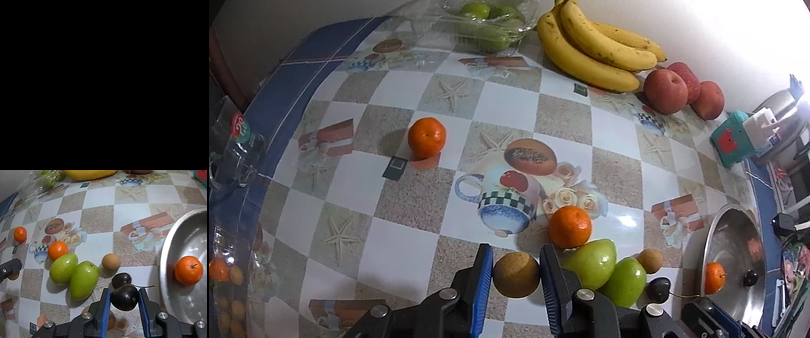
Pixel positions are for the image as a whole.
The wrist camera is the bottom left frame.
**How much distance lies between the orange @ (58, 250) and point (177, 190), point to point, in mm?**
Just about 263 mm.

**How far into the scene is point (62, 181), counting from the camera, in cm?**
Looks like 34.2 cm.

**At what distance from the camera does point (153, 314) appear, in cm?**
Around 7.3 cm.

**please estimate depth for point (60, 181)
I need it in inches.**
Roughly 13.6 in from the viewpoint.

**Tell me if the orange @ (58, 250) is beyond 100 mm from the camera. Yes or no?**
Yes

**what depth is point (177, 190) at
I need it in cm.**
Depth: 21.4 cm.

